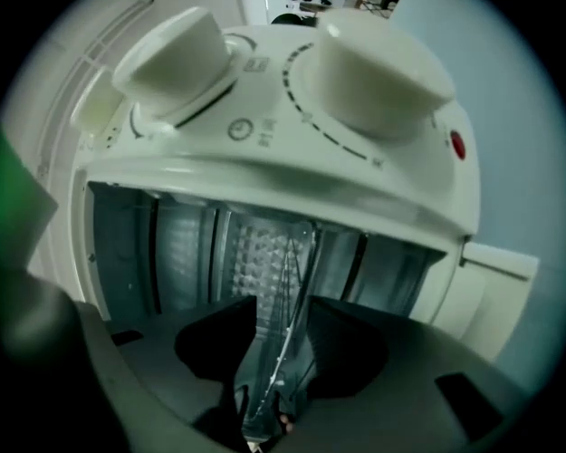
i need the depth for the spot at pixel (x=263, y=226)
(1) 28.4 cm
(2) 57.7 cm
1
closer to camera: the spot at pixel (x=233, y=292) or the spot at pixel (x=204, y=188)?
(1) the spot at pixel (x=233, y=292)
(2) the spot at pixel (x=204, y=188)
2
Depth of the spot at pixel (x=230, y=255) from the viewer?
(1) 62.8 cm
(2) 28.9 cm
2
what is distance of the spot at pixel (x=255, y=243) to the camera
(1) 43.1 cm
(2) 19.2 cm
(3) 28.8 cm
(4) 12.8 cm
3
